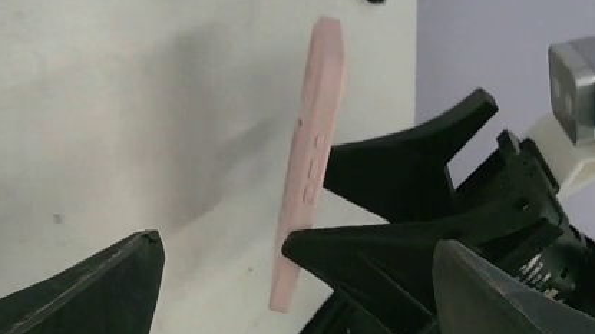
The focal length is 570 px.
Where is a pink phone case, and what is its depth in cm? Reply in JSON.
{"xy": [324, 73], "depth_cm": 23.4}
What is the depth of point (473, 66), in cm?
75.6
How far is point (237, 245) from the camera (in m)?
0.417
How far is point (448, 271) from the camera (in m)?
0.134
